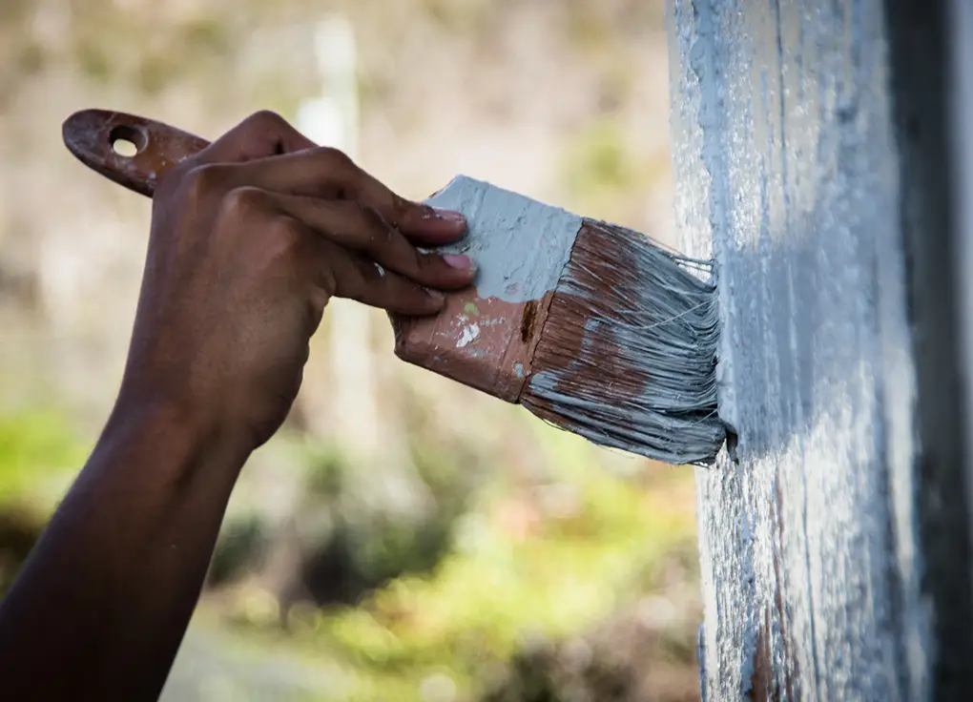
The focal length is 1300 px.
* **the paintbrush at pixel 530,309 actual length:** 0.235 metres.
* **the paintbrush at pixel 530,309 breadth:** 0.067 metres.
* **lens-to-paintbrush at pixel 530,309 distance:** 0.437 metres.
